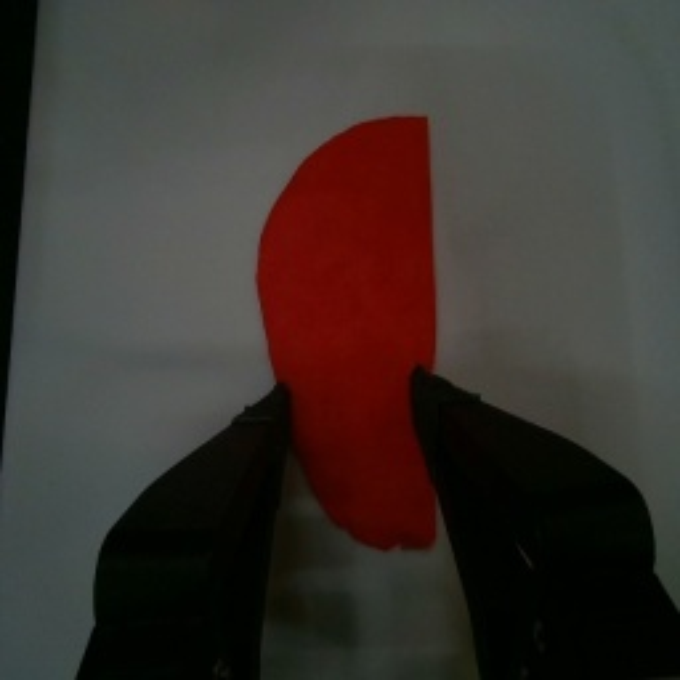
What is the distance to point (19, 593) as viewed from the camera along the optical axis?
0.138 meters

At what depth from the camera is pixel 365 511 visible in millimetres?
133

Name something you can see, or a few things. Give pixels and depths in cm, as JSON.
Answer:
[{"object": "white board", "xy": [160, 266], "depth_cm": 14.6}]

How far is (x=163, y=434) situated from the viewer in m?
0.142

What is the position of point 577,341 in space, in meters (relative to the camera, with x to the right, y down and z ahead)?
(0.082, 0.000, 0.143)

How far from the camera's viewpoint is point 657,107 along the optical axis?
5.90 inches

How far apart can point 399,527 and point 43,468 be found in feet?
0.398

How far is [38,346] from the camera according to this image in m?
0.144

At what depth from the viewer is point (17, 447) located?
0.464 feet

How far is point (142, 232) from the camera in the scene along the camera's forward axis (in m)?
0.147

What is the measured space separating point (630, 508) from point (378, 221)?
0.092 m

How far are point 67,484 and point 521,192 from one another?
0.175 metres

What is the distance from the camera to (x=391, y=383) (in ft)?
0.440

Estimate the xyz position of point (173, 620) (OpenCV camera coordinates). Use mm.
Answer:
(-28, 35, 69)

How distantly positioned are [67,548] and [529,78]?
0.204m
